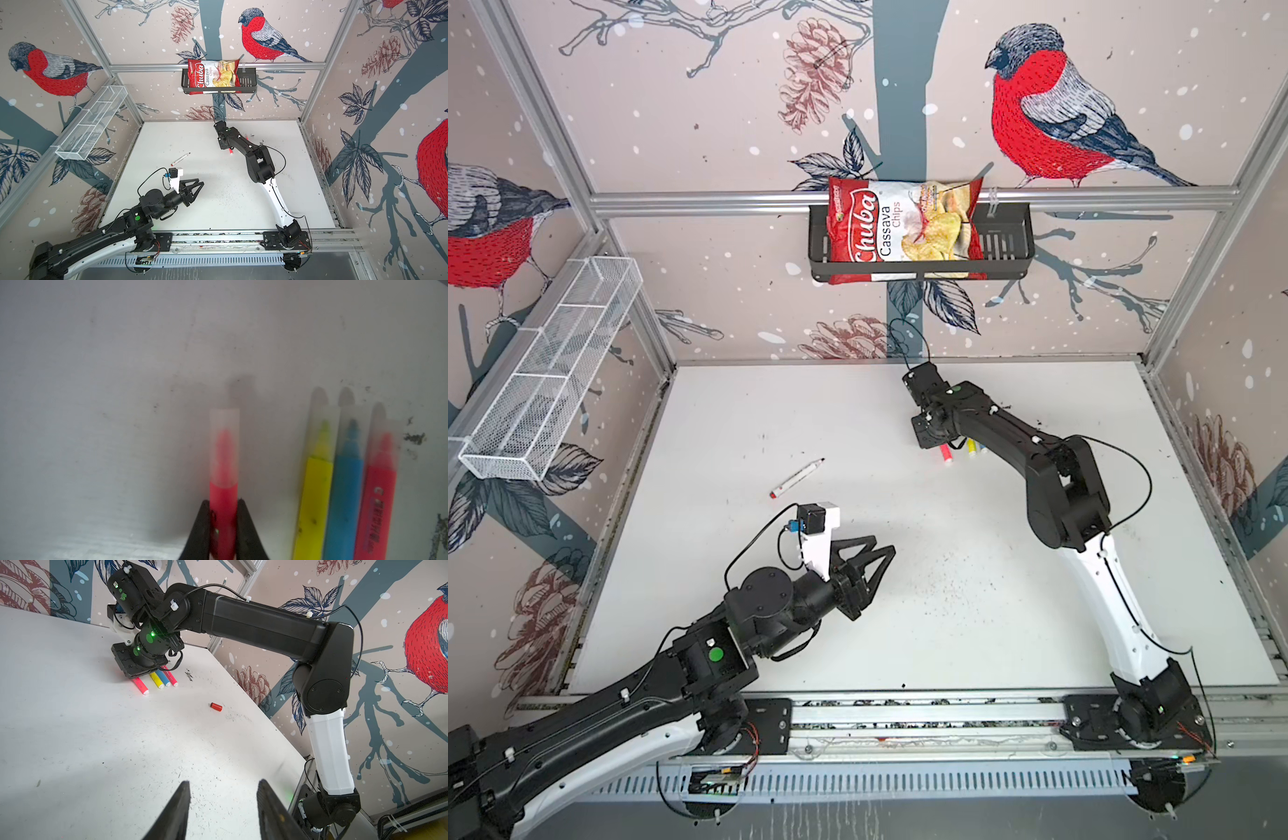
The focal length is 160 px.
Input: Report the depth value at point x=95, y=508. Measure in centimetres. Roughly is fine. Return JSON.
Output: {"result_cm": 9}
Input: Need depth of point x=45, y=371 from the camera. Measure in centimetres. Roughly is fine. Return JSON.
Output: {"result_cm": 8}
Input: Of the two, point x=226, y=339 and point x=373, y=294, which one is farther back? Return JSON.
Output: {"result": "point x=373, y=294"}
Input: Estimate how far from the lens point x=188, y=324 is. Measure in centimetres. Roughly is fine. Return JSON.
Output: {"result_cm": 10}
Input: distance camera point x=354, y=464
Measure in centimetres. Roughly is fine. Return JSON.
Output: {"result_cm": 11}
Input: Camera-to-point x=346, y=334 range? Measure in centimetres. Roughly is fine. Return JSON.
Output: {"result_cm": 12}
